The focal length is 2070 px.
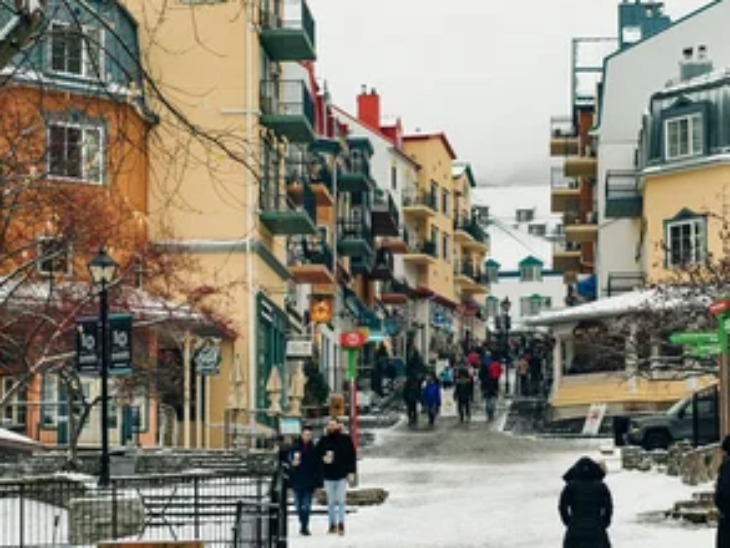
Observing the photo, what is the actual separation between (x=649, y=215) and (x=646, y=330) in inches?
405

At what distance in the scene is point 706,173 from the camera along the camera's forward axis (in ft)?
197

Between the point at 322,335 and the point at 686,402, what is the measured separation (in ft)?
103

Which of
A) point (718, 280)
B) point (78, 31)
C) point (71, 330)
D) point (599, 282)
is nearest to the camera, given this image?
point (78, 31)

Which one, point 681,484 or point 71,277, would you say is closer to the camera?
point 681,484

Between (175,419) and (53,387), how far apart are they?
352 centimetres

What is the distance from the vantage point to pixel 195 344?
50076mm

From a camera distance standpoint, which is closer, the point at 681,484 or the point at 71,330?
the point at 681,484

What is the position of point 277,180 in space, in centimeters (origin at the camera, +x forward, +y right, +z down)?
(5880, -246, -264)

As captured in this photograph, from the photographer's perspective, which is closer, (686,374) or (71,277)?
(71,277)

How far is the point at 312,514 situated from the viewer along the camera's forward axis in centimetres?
3169

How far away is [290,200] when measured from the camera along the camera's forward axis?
61.2m

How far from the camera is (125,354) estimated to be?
2998 centimetres

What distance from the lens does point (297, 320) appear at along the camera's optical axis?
6802 centimetres

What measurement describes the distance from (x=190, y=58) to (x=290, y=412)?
1160 cm

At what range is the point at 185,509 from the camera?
84.6ft

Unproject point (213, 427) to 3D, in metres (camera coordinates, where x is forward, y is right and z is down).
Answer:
(52.60, -3.83, 3.87)

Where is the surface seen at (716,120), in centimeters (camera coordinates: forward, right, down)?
(5949, 1019, -446)

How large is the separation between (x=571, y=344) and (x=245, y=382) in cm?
1124

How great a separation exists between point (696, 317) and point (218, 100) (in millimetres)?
14204

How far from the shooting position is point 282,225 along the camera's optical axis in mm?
59540

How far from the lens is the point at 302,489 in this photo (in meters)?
27.9

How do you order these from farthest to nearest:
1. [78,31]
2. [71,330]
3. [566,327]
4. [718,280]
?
[566,327], [718,280], [71,330], [78,31]
